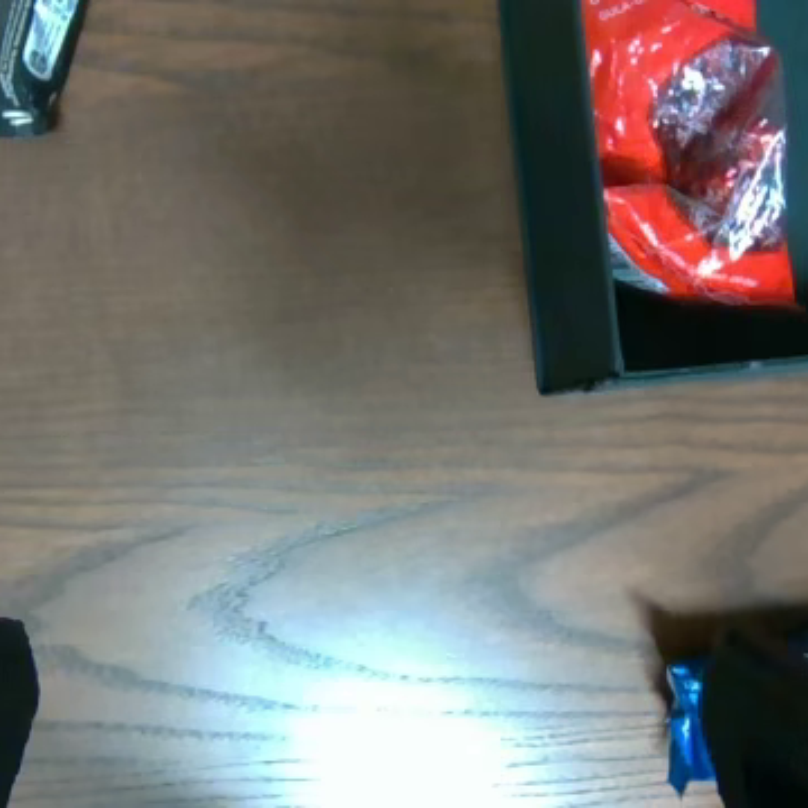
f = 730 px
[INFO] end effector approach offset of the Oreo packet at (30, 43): 24.2 cm
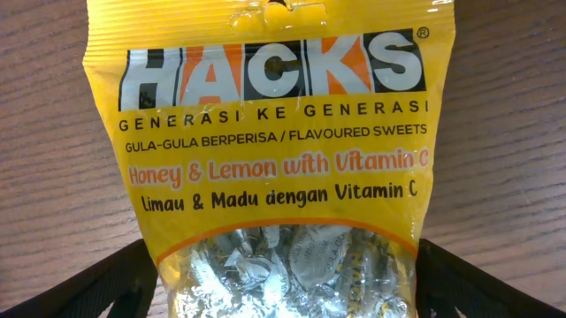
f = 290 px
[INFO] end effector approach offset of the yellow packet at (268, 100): 0.6 cm
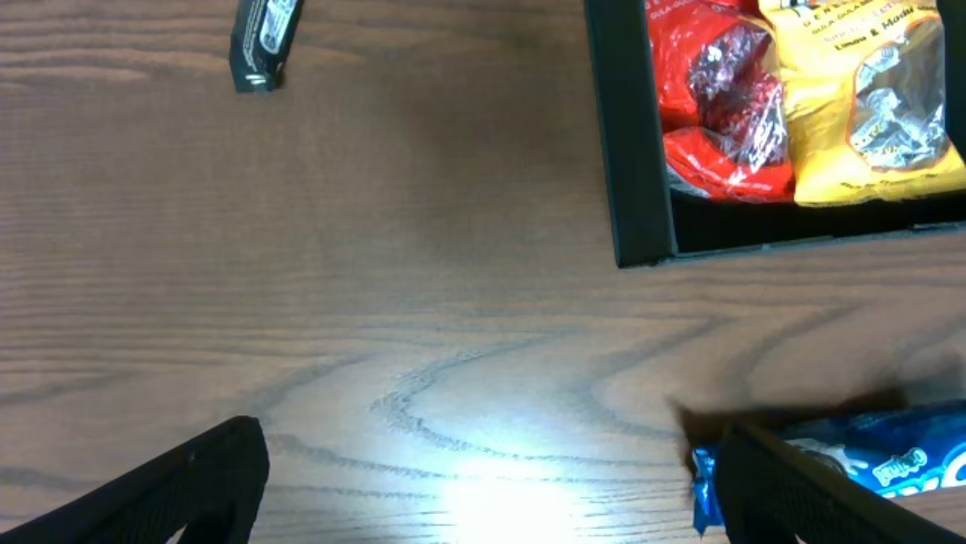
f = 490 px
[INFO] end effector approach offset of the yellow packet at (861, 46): 19.3 cm
